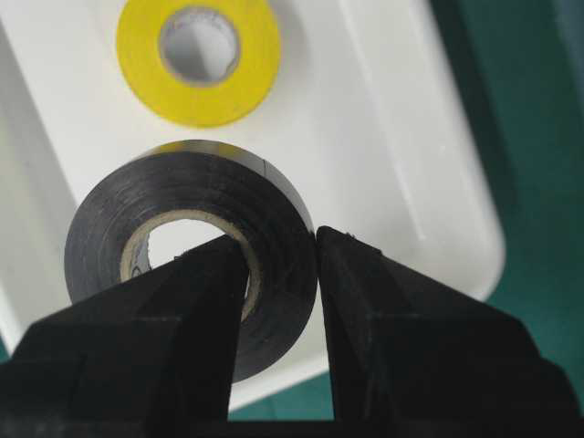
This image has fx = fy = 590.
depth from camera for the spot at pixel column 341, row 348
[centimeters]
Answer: 12.7 centimeters.
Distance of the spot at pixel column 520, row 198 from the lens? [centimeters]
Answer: 33.1 centimeters.
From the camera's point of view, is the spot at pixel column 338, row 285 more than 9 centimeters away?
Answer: Yes.
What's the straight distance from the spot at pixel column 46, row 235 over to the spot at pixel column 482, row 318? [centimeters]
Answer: 24.5 centimeters.
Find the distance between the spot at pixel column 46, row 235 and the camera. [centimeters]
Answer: 28.6 centimeters.
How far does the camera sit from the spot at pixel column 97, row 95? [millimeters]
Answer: 290 millimeters.
